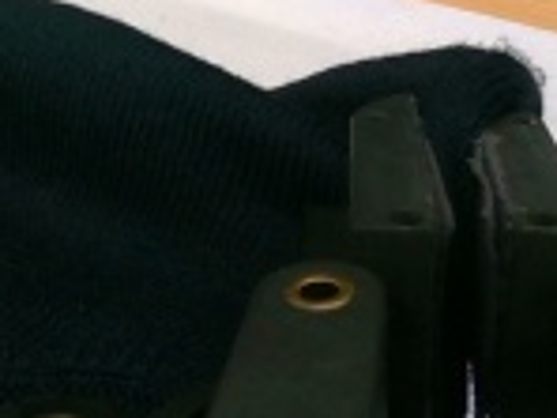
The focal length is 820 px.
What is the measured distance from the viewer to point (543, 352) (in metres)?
0.082

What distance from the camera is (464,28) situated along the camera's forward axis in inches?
11.83

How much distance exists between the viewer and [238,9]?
30.3cm

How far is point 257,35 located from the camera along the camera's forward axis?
294 mm

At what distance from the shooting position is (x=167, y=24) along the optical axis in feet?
0.972

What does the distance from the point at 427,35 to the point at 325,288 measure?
238 mm

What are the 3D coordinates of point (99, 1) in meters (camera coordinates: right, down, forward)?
(-0.064, -0.076, 0.303)

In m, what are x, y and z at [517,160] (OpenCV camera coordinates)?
(0.028, -0.006, 0.093)

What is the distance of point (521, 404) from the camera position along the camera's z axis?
84mm

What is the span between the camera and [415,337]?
0.269 feet

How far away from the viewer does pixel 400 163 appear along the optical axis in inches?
3.70

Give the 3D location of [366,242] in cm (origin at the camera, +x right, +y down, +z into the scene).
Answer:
(0.9, 0.3, 8.1)

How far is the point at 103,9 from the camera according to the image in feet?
0.985
